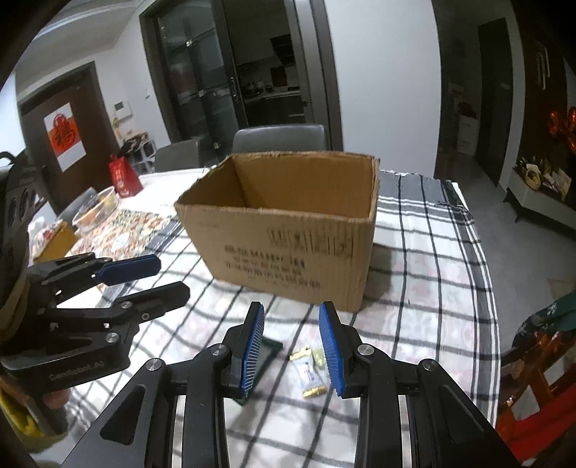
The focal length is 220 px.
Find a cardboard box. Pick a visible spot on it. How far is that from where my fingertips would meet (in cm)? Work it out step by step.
Where the fingertips would meet: at (293, 309), depth ~ 12.9 cm
Cardboard box: at (284, 225), depth ~ 19.5 cm
Ahead = object depth - fingertip depth = 19.5 - 12.9 = 6.6 cm
Right of the fingertips ~ -0.7 cm
Down from the fingertips ~ -5.7 cm
Straight-line distance = sqrt(ahead**2 + right**2 + down**2) = sqrt(6.6**2 + (-0.7)**2 + (-5.7)**2) = 8.7 cm
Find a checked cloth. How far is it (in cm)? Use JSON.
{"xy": [428, 298], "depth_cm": 25.9}
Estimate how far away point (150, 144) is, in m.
1.743
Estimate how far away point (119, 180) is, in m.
0.721
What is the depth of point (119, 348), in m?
0.070
